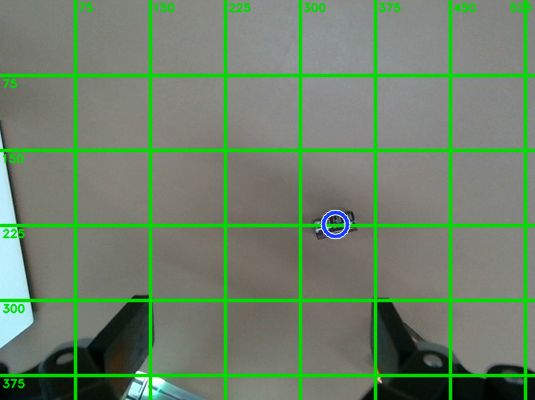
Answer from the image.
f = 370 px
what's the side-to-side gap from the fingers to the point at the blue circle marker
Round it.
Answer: right by 8 centimeters
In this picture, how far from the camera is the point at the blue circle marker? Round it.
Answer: 55 centimeters
